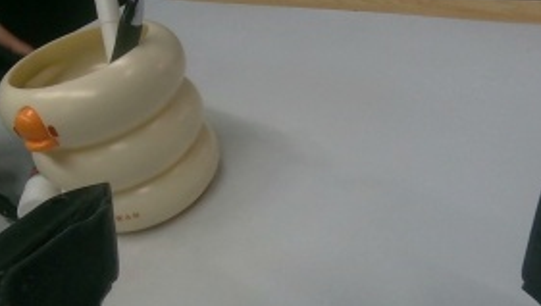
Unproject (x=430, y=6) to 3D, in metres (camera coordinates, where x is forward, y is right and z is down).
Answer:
(0.458, 0.173, -0.158)

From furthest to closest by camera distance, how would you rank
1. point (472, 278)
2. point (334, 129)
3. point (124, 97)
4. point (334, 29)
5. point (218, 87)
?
point (334, 29)
point (218, 87)
point (334, 129)
point (124, 97)
point (472, 278)

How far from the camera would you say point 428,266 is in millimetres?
190

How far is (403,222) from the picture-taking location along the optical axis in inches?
8.39

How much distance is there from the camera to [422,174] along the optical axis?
237mm

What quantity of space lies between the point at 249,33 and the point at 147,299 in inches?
12.81

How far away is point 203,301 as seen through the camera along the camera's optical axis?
20.3 centimetres

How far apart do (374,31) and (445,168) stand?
7.95 inches

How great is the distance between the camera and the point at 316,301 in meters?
0.189

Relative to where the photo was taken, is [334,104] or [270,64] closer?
[334,104]

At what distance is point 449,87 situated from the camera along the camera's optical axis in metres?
0.297

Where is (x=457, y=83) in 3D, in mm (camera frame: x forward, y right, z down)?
(299, 133, -49)

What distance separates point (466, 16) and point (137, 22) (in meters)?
0.344

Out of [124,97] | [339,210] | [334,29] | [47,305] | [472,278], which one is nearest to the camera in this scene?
[47,305]

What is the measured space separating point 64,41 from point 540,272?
26.7cm

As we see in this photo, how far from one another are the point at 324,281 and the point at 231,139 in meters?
0.144

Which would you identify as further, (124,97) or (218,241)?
(218,241)

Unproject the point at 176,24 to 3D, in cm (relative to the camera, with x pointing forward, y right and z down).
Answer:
(54.5, -12.0, -16.4)

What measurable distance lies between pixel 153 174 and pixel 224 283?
0.070m

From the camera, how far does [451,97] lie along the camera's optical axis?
288 mm

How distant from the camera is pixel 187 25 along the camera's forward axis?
1.740 ft

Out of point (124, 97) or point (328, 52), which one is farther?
point (328, 52)

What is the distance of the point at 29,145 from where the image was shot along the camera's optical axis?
198mm
